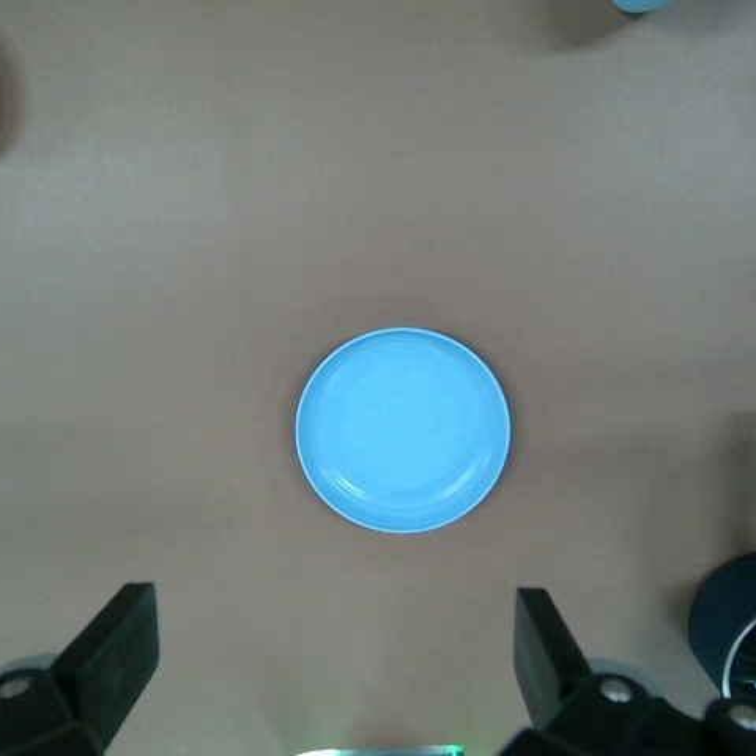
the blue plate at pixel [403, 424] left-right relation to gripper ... Right
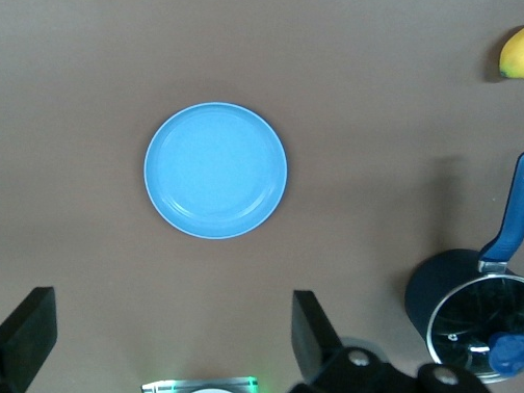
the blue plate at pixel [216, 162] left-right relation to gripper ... Right
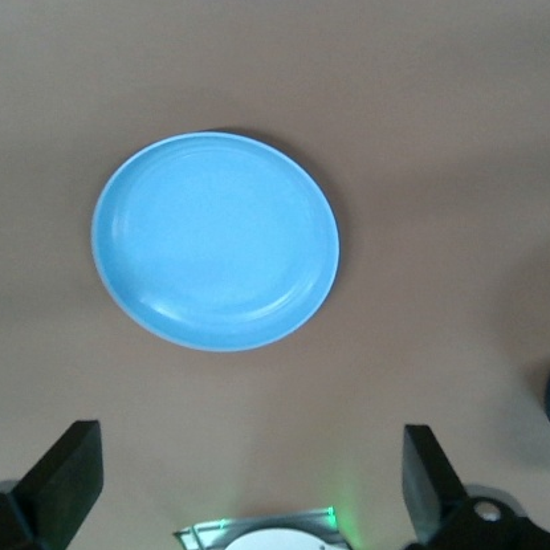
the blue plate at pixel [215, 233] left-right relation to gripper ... Left
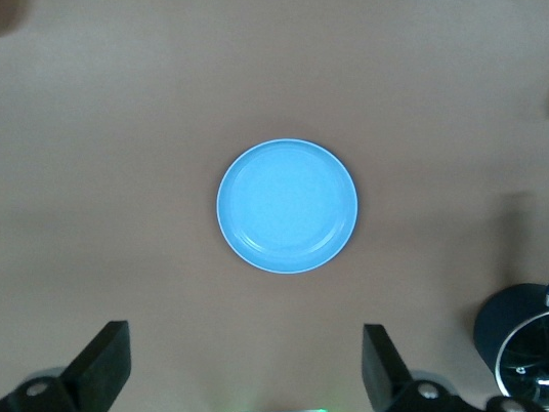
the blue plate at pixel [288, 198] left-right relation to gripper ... Right
